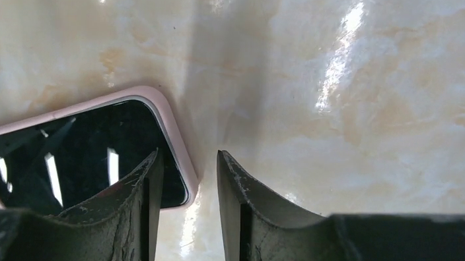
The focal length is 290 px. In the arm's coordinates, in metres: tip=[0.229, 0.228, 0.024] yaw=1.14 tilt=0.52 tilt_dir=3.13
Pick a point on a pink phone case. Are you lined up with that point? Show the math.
Pink phone case: at (144, 93)
Going straight down, the gripper lands at: (195, 145)
Offset right in the image ≈ -0.025 m
Offset up in the image ≈ 0.030 m
Image right, in the arm's axes = (cos(yaw), sin(yaw)) = (cos(1.14), sin(1.14)) = (0.418, 0.909)
Image up, in the arm's axes = (-sin(yaw), cos(yaw)) = (-0.909, 0.418)
Move = offset right × image right + offset up × image up = -0.025 × (0.418, 0.909) + 0.030 × (-0.909, 0.418) = (-0.038, -0.010) m
Target = tip + move = (0.229, 0.228) + (-0.038, -0.010) = (0.191, 0.218) m
Length of the move = √((-0.038)² + (-0.010)²) = 0.039 m
Lined up (within 0.02 m)? 0.039 ≥ 0.02, so no
